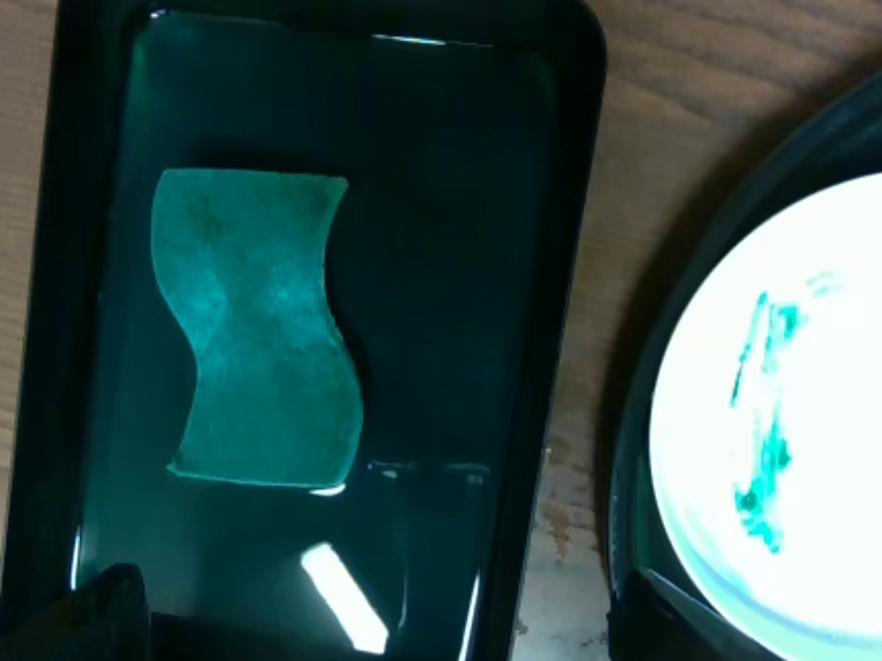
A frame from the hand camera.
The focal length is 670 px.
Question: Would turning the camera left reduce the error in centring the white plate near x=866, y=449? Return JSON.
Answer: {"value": "no"}

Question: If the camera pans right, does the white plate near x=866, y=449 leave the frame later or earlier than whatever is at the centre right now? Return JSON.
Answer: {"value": "later"}

